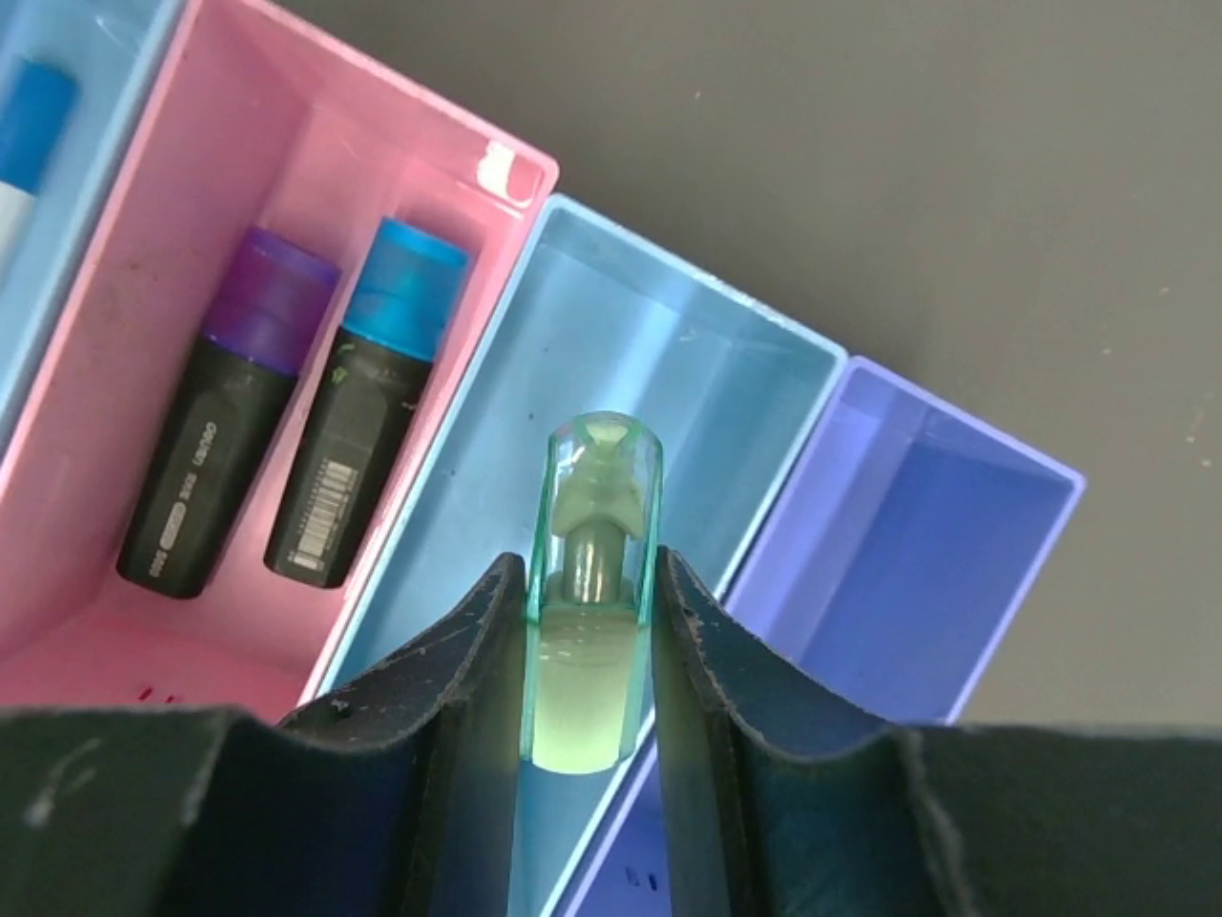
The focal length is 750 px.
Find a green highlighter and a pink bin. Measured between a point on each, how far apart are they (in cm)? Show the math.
Green highlighter: at (596, 533), depth ≈ 13.2 cm
Pink bin: at (273, 128), depth ≈ 18.9 cm
Offset across the image ≈ 12.9 cm
Depth offset = 18.9 - 13.2 = 5.7 cm
Total distance = sqrt(offset across the image^2 + depth offset^2) = sqrt(12.9^2 + 5.7^2) = 14.1 cm
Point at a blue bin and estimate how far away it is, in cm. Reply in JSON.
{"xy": [107, 42], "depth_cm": 19.3}
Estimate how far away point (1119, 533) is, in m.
0.273
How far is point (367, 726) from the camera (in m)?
0.067
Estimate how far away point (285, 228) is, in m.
0.207
